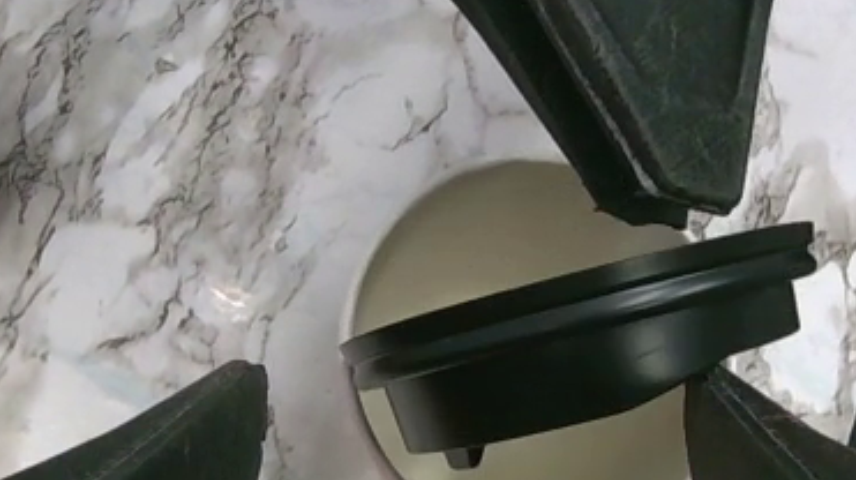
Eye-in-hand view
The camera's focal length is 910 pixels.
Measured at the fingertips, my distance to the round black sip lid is 2.5 cm.
